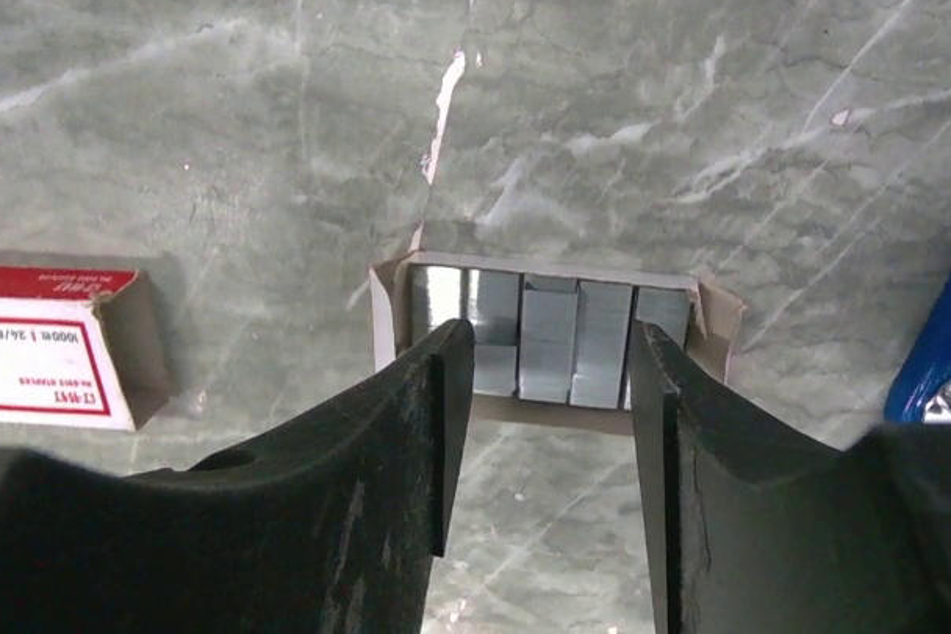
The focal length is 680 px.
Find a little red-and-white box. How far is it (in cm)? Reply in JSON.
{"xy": [32, 348], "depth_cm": 16.3}
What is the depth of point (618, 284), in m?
0.160
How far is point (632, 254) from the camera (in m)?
0.163
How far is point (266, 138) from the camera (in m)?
0.157
